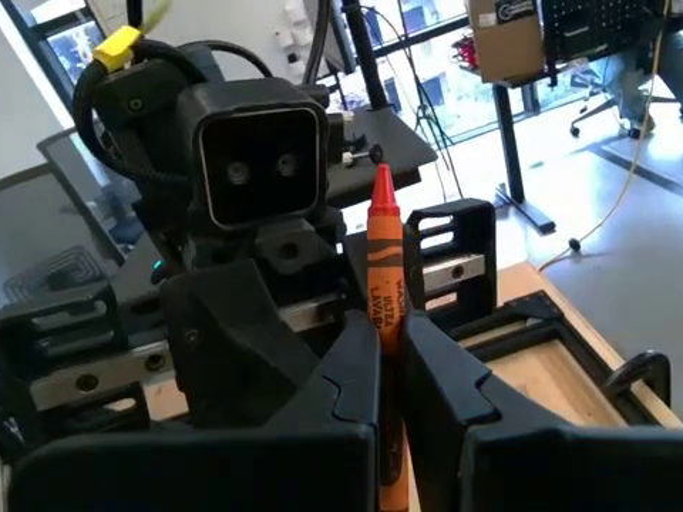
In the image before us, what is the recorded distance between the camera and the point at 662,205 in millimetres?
2210

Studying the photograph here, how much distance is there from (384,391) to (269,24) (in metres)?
3.077

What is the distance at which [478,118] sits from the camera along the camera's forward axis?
341.8 centimetres

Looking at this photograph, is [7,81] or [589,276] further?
[7,81]

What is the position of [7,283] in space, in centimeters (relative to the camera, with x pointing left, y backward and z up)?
(109.8, -153.4, -9.2)

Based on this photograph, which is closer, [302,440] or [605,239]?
[302,440]

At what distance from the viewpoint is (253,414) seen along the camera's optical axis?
0.445 ft

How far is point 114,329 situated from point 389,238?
10.0 centimetres

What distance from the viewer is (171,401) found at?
2.386ft

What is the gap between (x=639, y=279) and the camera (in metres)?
1.852

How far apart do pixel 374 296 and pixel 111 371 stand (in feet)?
0.312

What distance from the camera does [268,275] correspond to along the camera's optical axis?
0.555 ft

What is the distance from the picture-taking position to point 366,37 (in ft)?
4.003

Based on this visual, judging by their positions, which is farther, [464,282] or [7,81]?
[7,81]

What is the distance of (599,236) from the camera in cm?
217.1

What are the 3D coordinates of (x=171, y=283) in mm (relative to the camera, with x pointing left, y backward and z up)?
(49, -135, -8)

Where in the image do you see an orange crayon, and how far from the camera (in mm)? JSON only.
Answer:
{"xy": [383, 263], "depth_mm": 98}

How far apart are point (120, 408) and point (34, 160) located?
143.99 inches
